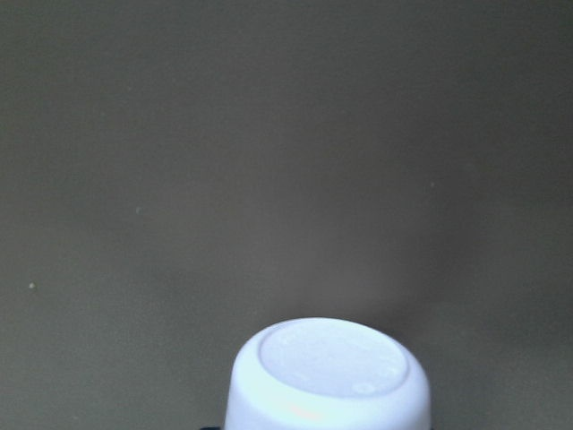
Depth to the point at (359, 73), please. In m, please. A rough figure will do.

Somewhere near 0.12 meters.

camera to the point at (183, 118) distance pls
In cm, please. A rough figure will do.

I'd estimate 13 centimeters.

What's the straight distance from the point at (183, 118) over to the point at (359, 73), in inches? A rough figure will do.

About 2 inches apart.

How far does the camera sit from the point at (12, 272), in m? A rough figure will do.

Roughly 0.17 meters from the viewpoint.

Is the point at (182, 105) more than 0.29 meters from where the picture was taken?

no

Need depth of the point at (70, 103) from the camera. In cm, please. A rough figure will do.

It's about 14 centimeters away.

